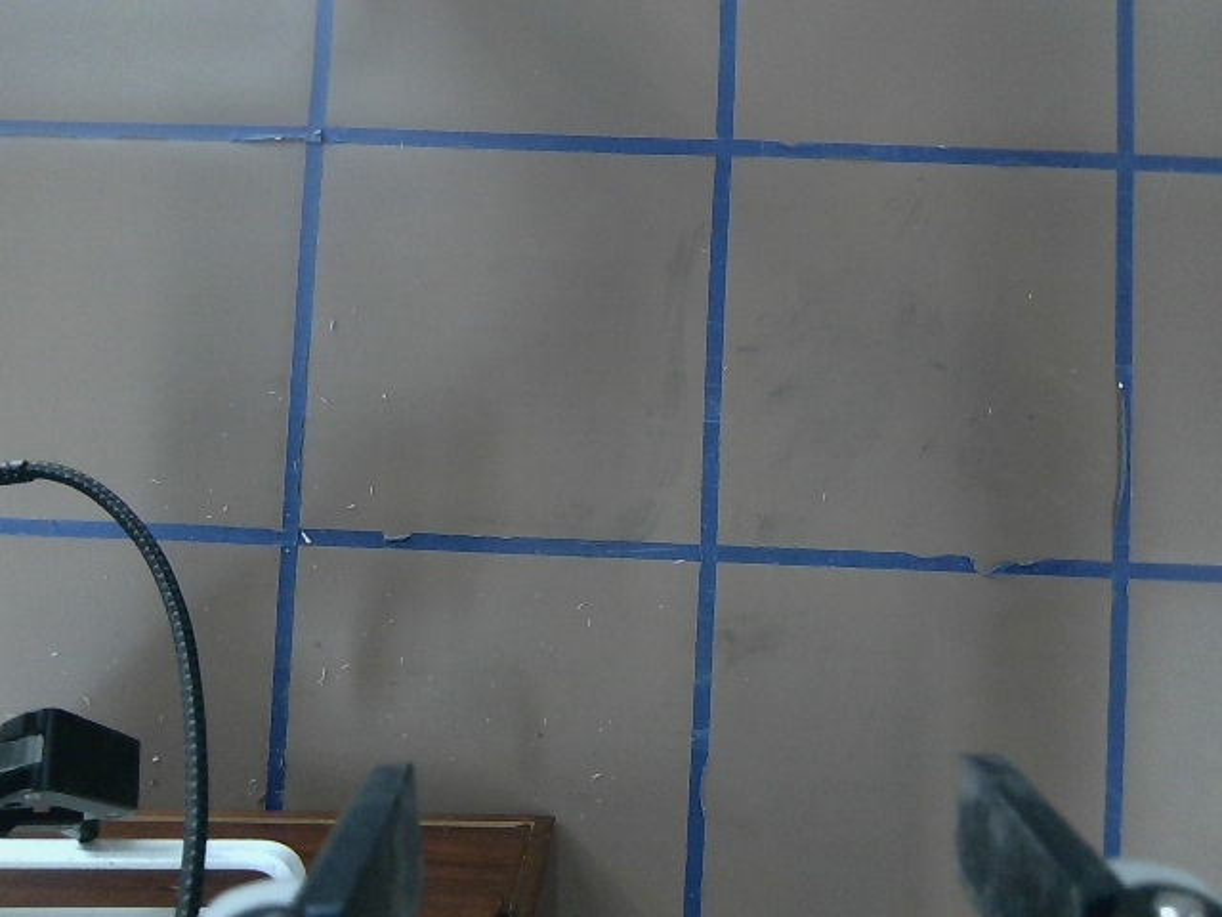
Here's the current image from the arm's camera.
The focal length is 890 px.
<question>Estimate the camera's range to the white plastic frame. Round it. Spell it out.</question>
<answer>Thirty-eight centimetres.</answer>
